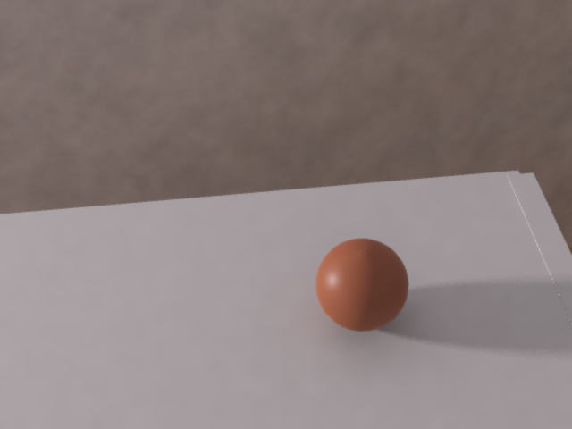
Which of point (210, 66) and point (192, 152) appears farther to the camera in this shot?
point (192, 152)

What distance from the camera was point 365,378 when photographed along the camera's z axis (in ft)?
1.190

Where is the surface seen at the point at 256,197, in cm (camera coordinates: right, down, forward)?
(-1.6, -0.9, 44.3)

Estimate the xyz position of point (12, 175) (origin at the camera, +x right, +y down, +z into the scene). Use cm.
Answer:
(-29.2, -4.2, 86.4)

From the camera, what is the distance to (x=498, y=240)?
1.375 ft

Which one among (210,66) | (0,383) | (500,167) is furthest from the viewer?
(500,167)

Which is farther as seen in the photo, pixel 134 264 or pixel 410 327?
pixel 134 264

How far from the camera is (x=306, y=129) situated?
968mm

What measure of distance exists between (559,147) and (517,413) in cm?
89.0

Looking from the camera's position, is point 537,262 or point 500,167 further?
point 500,167

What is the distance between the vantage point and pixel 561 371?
1.193 ft

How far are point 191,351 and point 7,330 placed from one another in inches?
3.53

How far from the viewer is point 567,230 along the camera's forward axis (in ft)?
4.368

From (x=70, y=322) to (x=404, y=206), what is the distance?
183 mm

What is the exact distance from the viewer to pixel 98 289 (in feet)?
1.314

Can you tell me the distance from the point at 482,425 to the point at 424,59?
676 millimetres

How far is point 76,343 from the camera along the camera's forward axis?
1.240 ft

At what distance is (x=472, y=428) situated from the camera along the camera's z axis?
345 mm

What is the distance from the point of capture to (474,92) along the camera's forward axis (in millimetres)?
1027

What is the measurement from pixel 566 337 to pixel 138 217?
0.225 metres

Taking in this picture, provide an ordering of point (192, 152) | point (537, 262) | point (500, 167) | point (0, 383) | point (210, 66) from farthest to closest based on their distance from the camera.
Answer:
1. point (500, 167)
2. point (192, 152)
3. point (210, 66)
4. point (537, 262)
5. point (0, 383)

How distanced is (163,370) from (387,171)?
2.432 feet

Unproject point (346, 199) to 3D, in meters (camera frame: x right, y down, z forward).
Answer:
(0.033, -0.008, 0.441)
